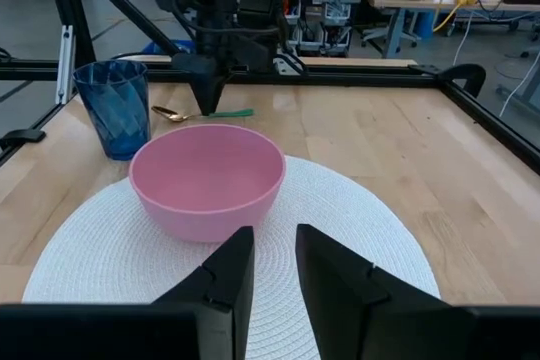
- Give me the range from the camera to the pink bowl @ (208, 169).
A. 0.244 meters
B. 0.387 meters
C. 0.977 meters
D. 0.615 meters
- B
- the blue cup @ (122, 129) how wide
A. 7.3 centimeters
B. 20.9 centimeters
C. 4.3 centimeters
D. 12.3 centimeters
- A
